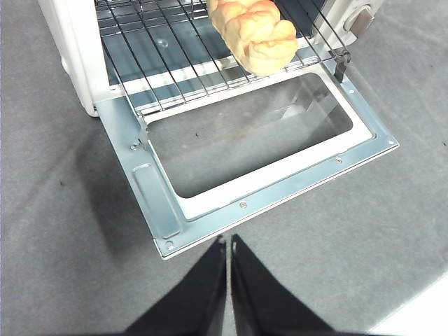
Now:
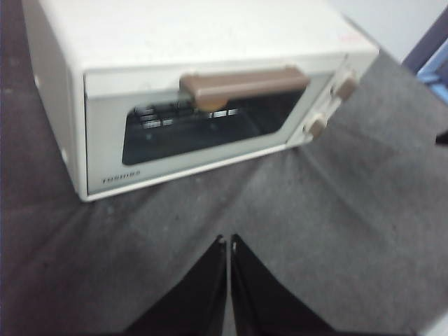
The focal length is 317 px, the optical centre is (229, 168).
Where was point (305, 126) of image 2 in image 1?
[345, 23]
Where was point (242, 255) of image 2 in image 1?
on the gripper
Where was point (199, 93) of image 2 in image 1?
out of view
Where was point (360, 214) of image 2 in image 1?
[406, 129]
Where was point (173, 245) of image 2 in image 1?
[192, 164]
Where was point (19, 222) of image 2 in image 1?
[31, 140]
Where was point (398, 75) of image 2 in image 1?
out of view
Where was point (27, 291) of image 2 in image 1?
[46, 209]
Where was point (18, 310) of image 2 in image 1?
[38, 227]
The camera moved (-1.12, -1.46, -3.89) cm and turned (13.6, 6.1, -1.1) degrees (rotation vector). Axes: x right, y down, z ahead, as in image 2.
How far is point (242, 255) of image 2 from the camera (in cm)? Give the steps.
In image 1: it moves with the camera, so can't triangulate
Estimated depth ≈ 9.9 cm
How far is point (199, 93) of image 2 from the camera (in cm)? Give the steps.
In image 1: out of view, so can't triangulate
Estimated depth ≈ 26.1 cm
